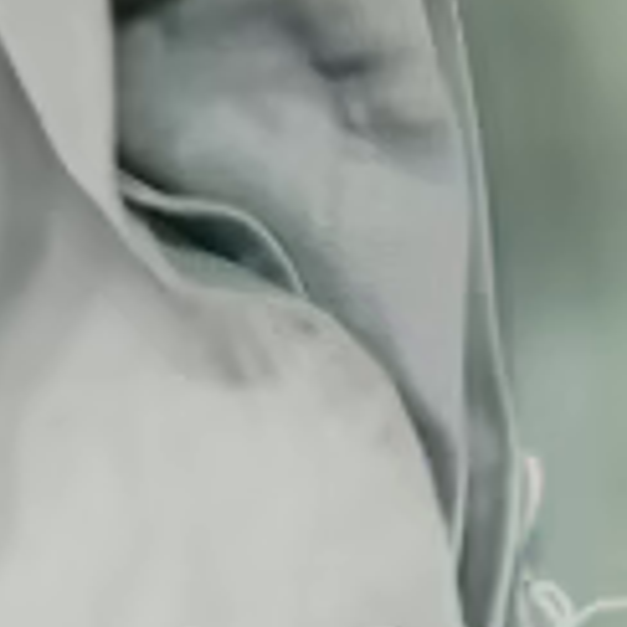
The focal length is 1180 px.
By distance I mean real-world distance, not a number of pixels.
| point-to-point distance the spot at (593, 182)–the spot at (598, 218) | 0.6cm. |
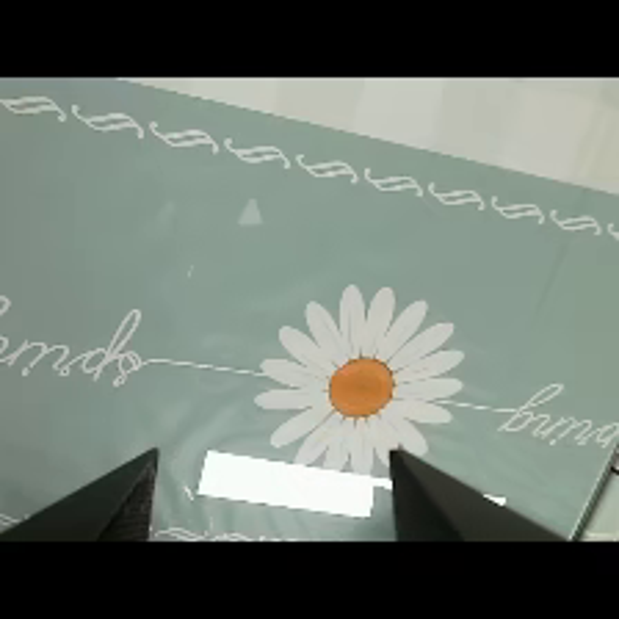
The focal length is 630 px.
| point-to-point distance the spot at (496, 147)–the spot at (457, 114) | 2.8cm. |
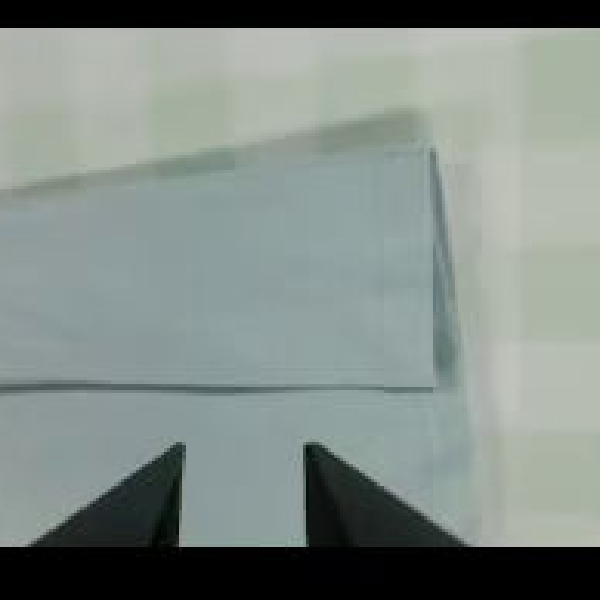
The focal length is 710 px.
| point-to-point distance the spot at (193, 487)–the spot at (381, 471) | 9.6cm. |
